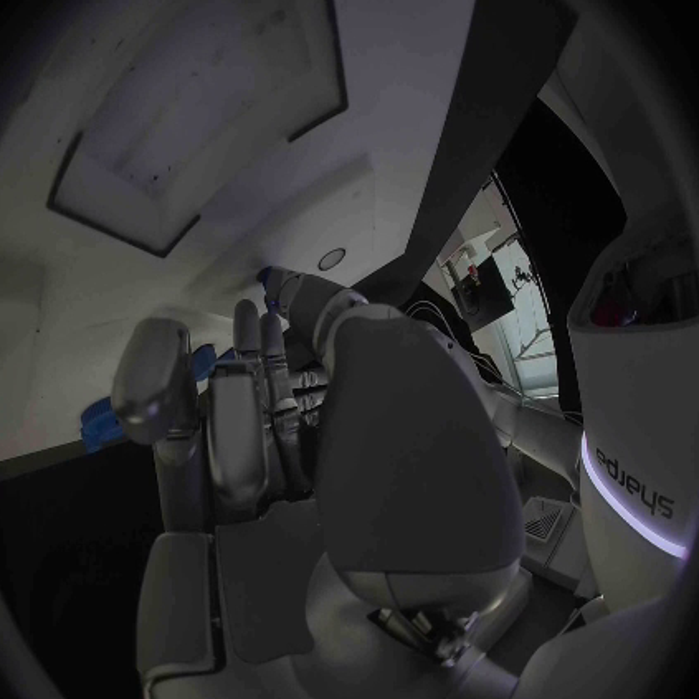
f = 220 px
### Estimate how far from the lens pixel [301, 177] is.
0.079 m

### Tell me the distance from the camera to pixel [392, 194].
0.126 m

### By what amount is pixel [432, 222] deeper than pixel [394, 121]?
0.134 m

### Depth reading at pixel [397, 129]?
0.081 m

### Straight-line distance, pixel [397, 129] to pixel [394, 121]?
0.006 m

### Can you see whether pixel [428, 238] or pixel [341, 230] is farther from the camera?
pixel [428, 238]

